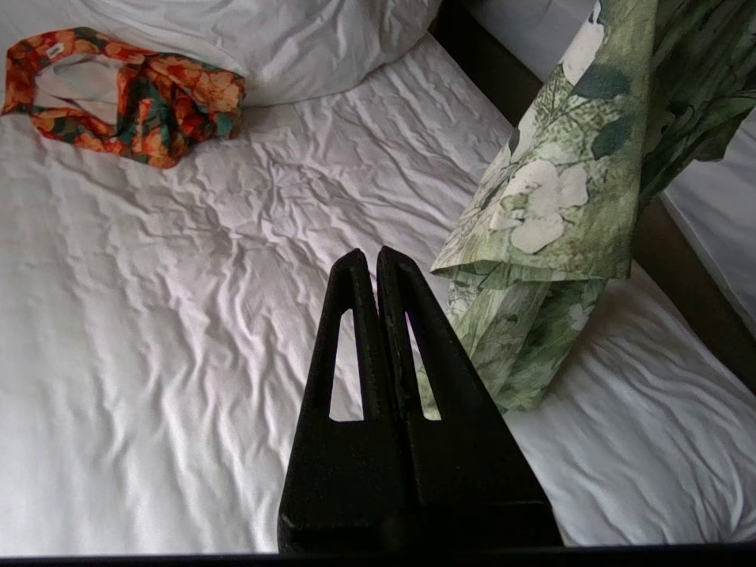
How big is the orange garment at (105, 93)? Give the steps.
Physical span ≈ 45.9 cm
Edges: (6, 65), (237, 132)
Span in the image = √((237 − 6)² + (132 − 65)²) = 241 px
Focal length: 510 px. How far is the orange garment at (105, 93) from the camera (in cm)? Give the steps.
Distance = focal length × physical span ÷ span in the image = 510 × 45.9 ÷ 241 = 97.1 cm
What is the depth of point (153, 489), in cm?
62.1
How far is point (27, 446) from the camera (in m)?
0.632
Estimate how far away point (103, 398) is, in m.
0.681
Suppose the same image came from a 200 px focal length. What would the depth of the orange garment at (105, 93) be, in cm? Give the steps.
Distance = focal length × physical span ÷ span in the image = 200 × 45.9 ÷ 241 = 38.1 cm
